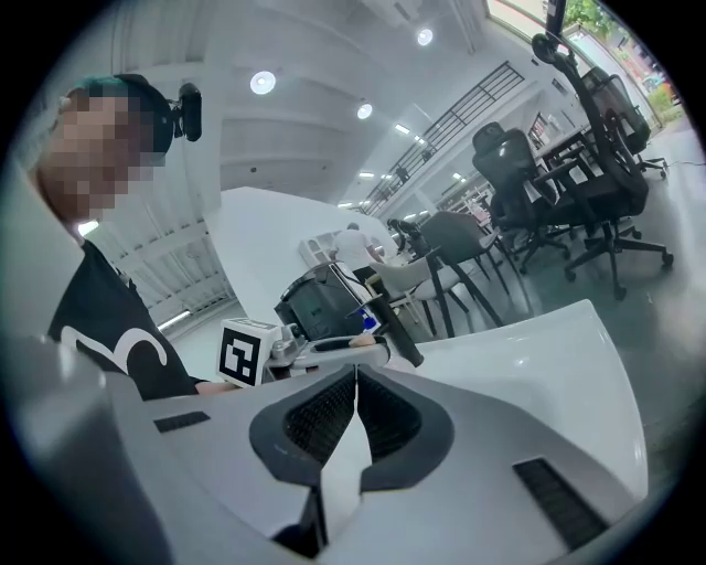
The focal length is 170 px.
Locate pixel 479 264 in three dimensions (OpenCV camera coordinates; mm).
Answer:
(1229, -187, 1432)

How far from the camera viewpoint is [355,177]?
654.2cm

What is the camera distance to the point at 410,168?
509.5 centimetres

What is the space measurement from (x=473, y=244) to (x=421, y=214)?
17.172 ft

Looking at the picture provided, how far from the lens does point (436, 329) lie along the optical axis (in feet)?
4.609

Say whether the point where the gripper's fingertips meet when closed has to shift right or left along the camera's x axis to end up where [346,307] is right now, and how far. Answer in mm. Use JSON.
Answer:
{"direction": "left", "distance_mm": 71}

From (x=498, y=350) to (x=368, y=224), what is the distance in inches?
177.10

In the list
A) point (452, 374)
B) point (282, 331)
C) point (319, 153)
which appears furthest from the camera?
point (319, 153)

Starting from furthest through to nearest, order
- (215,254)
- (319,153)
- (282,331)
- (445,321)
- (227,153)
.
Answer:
(319,153)
(227,153)
(215,254)
(445,321)
(282,331)

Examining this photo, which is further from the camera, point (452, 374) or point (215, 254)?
point (215, 254)

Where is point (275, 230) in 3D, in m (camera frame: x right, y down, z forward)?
(-1.445, -0.954, 2.757)

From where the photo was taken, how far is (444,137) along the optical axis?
3866mm

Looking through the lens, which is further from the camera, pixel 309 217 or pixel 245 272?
pixel 309 217

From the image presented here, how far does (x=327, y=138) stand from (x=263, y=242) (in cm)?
465.0

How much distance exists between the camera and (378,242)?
4.286 meters

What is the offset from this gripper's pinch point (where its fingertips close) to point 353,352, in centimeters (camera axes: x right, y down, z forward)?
(0.5, 2.2, 6.5)

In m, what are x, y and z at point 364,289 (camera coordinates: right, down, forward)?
(0.096, 0.071, 1.765)

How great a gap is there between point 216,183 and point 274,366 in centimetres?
207.8

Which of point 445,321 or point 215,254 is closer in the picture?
point 445,321

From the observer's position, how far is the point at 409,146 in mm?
5032

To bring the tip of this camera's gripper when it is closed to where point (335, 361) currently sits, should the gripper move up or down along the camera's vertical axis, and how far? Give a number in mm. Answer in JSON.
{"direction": "down", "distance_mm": 29}

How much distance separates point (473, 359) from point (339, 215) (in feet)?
13.472

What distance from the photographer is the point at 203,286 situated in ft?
9.062

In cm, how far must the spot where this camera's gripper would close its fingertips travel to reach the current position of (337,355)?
6.7

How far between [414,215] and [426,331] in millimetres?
5336

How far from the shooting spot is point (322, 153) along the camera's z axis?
5.056m

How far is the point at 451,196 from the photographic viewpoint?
5451 mm
